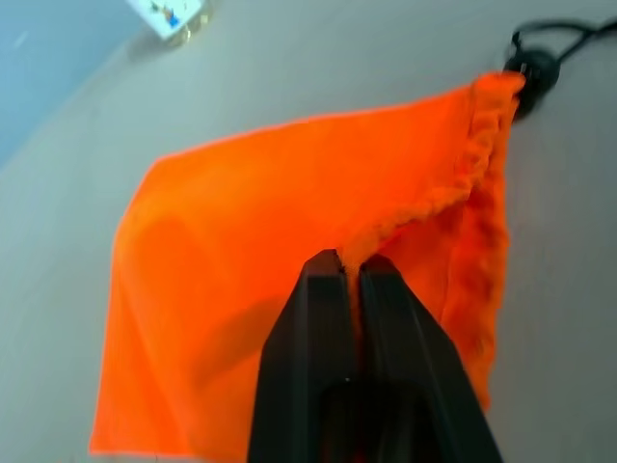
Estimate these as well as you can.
[request] Estimate how far from the lens the surface at (475, 177) is. Roughly is fine.
[reply] ~11 centimeters
[request] Checking: how far is the surface at (489, 305) from my camera right now? Roughly is fine.
[reply] ~9 centimeters
[request] Measure how far the surface at (270, 342) and the surface at (103, 423) are from each other. Roughly is fine.
[reply] ~13 centimeters
